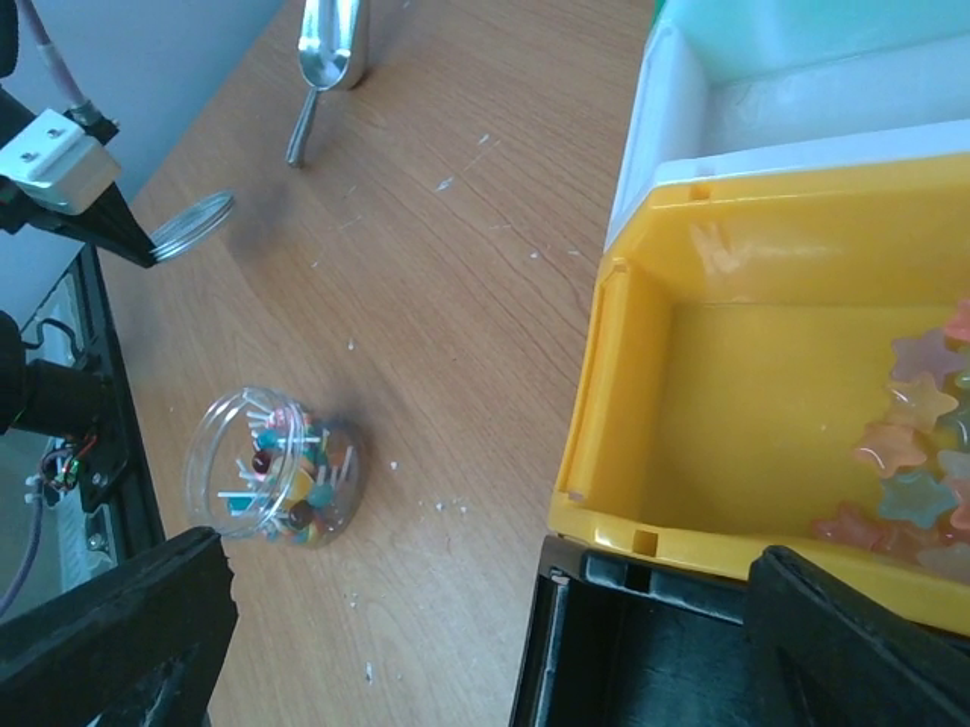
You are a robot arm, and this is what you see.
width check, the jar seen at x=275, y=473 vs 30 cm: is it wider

no

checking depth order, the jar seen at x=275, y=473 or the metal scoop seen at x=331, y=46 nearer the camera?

The jar, I think.

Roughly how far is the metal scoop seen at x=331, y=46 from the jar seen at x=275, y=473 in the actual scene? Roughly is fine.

Looks like 35 cm.

